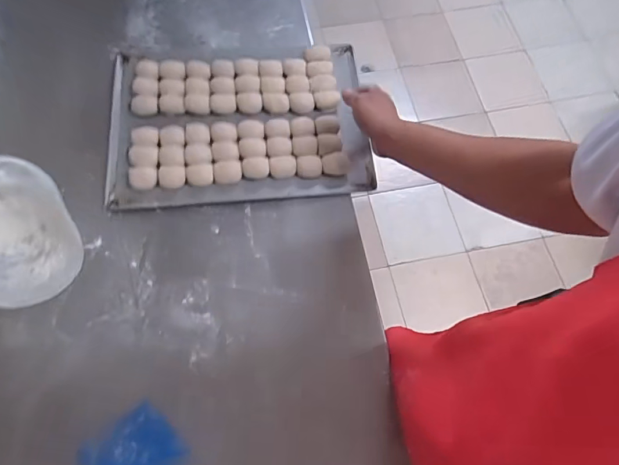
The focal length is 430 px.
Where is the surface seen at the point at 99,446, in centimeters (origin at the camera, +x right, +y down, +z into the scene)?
(-28.4, 28.8, 58.2)

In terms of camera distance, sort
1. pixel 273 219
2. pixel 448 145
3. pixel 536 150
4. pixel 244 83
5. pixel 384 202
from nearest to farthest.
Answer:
pixel 536 150 < pixel 448 145 < pixel 273 219 < pixel 244 83 < pixel 384 202

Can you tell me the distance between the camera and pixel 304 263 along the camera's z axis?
69.1 cm

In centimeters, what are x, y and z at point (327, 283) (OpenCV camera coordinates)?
(2.8, 8.0, 67.2)

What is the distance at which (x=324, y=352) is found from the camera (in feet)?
2.022

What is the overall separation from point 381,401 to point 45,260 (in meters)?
0.537

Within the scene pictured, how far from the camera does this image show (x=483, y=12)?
82.79 inches

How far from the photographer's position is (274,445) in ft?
1.897

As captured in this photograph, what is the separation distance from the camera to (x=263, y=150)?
75.1 centimetres

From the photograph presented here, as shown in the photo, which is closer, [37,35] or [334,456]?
[334,456]

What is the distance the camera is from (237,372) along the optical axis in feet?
2.006

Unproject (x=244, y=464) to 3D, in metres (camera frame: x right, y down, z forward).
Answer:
(-0.086, 0.304, 0.566)

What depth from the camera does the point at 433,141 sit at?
0.565 m

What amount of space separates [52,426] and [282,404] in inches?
12.42

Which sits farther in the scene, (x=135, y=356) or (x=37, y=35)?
(x=37, y=35)

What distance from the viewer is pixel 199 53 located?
0.880 meters

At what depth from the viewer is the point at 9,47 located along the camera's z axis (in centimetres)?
88.0

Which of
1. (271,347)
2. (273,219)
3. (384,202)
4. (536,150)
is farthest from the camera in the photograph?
(384,202)

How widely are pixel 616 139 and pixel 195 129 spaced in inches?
24.38

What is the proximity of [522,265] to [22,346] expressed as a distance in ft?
4.721

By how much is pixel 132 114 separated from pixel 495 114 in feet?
5.205

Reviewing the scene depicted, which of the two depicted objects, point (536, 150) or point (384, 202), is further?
point (384, 202)

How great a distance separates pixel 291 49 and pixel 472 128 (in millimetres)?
1211
